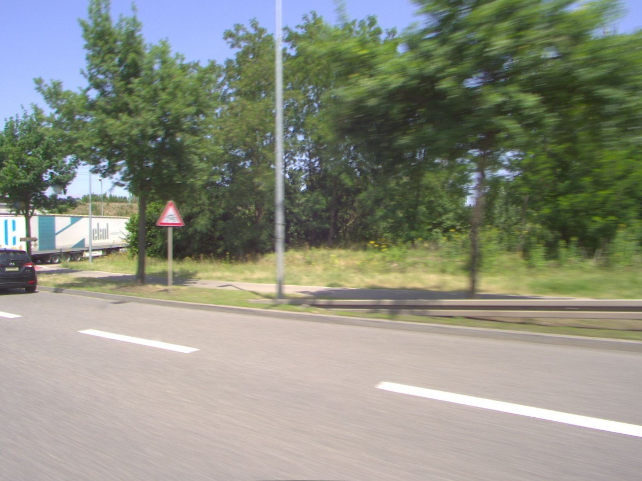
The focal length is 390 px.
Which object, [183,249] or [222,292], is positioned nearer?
[222,292]

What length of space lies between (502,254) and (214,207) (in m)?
15.6

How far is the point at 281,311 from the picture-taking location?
896 centimetres

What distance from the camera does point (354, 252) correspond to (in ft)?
73.9

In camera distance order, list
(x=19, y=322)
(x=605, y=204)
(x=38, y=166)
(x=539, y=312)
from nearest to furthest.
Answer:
(x=539, y=312) < (x=19, y=322) < (x=605, y=204) < (x=38, y=166)

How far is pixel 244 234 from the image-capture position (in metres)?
22.4

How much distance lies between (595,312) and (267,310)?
6.31 m

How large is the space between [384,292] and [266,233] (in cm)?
1219

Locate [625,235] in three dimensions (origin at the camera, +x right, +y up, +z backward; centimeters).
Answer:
(1043, 15, -1413)

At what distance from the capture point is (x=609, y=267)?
46.2 feet

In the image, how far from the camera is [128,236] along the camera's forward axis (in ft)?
110

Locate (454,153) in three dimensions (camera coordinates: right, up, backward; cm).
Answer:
(295, 187, -901)

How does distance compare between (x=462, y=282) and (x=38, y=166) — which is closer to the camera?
(x=462, y=282)

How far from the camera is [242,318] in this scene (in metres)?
8.83

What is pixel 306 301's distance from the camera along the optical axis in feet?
30.5

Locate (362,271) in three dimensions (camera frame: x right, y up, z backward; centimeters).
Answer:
(161, -117, -1570)

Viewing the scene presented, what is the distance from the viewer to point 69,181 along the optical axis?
775 inches

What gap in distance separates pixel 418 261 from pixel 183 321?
11.5 meters

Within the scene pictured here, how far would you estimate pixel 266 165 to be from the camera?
20.5m

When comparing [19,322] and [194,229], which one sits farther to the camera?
[194,229]

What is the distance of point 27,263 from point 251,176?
1119 centimetres

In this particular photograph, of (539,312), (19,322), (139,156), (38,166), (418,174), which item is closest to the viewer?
(539,312)

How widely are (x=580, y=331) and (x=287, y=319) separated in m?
5.42
